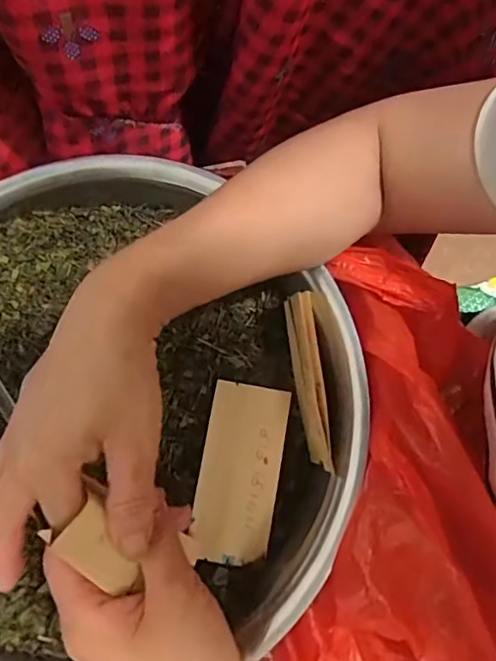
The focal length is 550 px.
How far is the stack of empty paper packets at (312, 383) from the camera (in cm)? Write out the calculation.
Edges: (299, 292), (325, 472)
Real size: about 12.0 cm
Size in the image = sqrt((325 - 299)^2 + (472 - 292)^2) = 182 px
Depth = focal length * real size / size in the image = 550 * 12.0 / 182 = 36.3 cm
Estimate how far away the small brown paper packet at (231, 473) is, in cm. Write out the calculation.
Edges: (255, 385), (221, 564)
Real size: about 12.0 cm
Size in the image = sqrt((255 - 221)^2 + (564 - 385)^2) = 182 px
Depth = focal length * real size / size in the image = 550 * 12.0 / 182 = 36.3 cm
